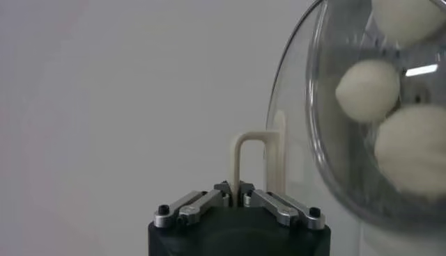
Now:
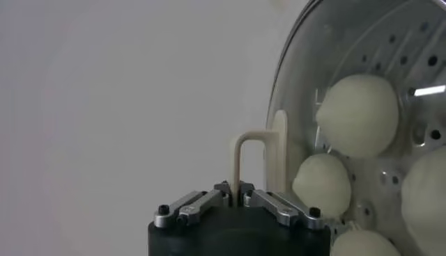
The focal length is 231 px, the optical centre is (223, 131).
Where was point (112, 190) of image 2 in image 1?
[145, 139]
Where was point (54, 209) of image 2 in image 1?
[92, 153]
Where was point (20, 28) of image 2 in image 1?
out of view
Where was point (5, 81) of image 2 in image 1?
[53, 31]
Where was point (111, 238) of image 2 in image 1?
[142, 185]
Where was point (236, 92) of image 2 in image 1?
[269, 50]
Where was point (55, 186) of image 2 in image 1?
[93, 131]
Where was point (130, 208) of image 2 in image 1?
[161, 157]
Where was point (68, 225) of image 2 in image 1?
[104, 169]
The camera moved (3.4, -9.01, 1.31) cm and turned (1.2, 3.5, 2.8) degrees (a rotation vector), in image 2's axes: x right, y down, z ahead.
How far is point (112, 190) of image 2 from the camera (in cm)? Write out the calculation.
Same point in image 1: (145, 139)
Lens distortion: small
Corrected for the turn = (145, 139) rotated by (-1.2, -3.5, -2.8) degrees = (129, 148)
Disparity in y = 148 − 190 = -42 px
Pixels from centre = 148 − 131 = 17 px
Depth = (focal length × move down − pixels from centre × move ahead) / disparity = (231 × (-9.01) − 17 × 1.31) / (-42) = (-2081.31 − 22.27) / (-42) = -2103.58 / (-42) = 50.1 cm
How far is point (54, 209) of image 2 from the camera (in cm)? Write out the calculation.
Same point in image 1: (92, 153)
Lens distortion: small
Corrected for the turn = (92, 153) rotated by (-1.2, -3.5, -2.8) degrees = (74, 166)
Disparity in y = 166 − 209 = -43 px
Pixels from centre = 166 − 131 = 35 px
Depth = (focal length × move down − pixels from centre × move ahead) / disparity = (231 × (-9.01) − 35 × 1.31) / (-43) = (-2081.31 − 45.85) / (-43) = -2127.16 / (-43) = 49.5 cm
